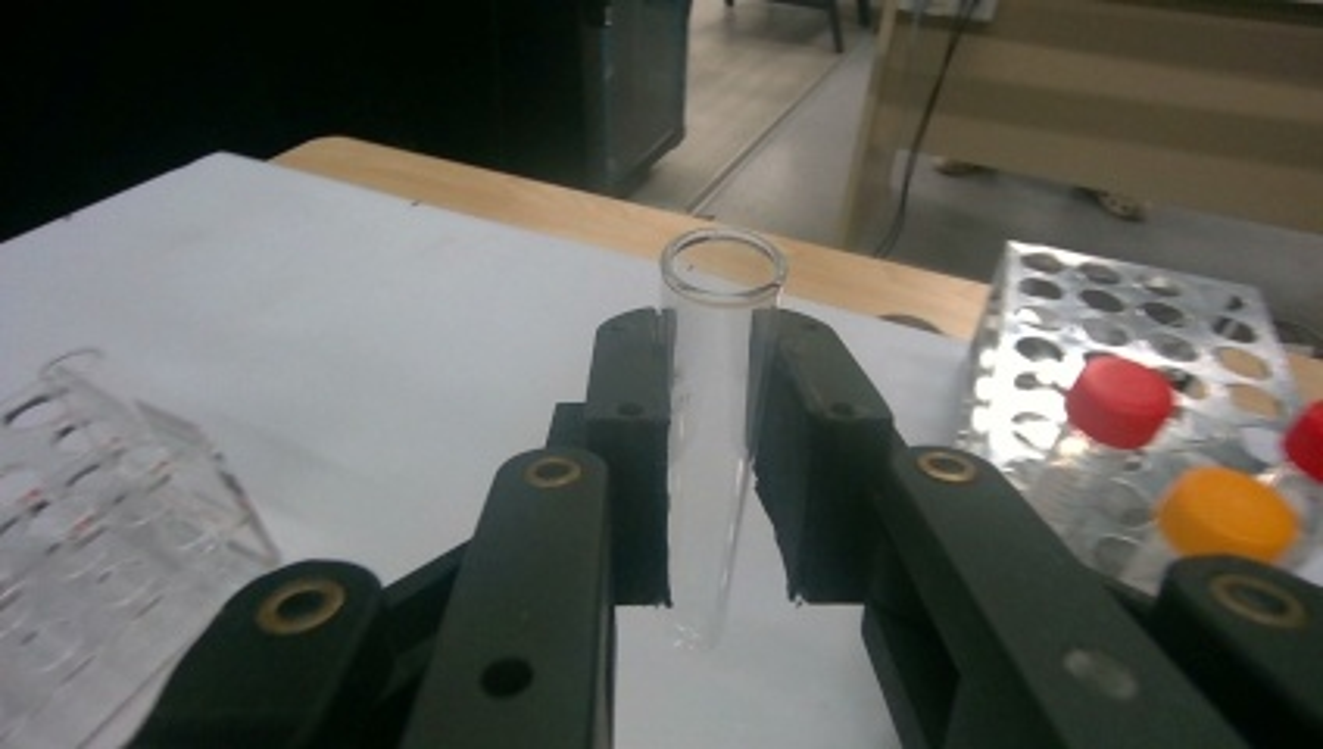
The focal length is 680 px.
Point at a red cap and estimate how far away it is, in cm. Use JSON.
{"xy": [1118, 397], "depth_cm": 14.9}
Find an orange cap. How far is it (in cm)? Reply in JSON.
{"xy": [1224, 516], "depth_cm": 13.3}
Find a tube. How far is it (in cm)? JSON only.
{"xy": [731, 323], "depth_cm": 8.3}
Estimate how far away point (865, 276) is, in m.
0.468
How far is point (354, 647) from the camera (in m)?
0.052
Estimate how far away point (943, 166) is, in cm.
220.0
